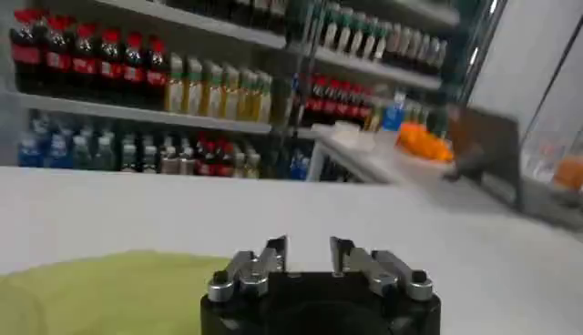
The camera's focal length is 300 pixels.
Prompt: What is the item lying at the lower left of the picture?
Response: It is a yellow-green piece of material that looks like cloth.

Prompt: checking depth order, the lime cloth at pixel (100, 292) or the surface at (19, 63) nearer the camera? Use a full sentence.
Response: From the camera's viewpoint, the closer of the lime cloth at pixel (100, 292) and the surface at (19, 63) is the lime cloth at pixel (100, 292).

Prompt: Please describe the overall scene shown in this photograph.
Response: A robotic gripper is positioned at the bottom of the view, near a white tabletop with a yellow-green, cloth-like item on it. In the background, shelves are stocked with rows of bottled drinks, many of them dark with red labels. To the right, a dark device resembling a laptop and some orange items rest on a white surface.

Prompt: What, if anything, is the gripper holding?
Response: Nothing; the gripper is empty.

